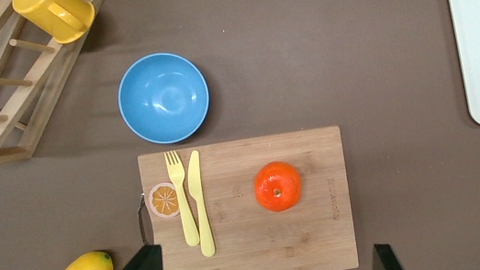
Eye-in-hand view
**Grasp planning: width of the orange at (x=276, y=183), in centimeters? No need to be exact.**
7 cm

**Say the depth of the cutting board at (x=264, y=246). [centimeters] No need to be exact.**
58 cm

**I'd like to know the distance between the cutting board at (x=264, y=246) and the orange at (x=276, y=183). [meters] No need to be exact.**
0.13 m

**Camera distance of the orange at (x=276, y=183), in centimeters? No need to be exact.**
52 cm

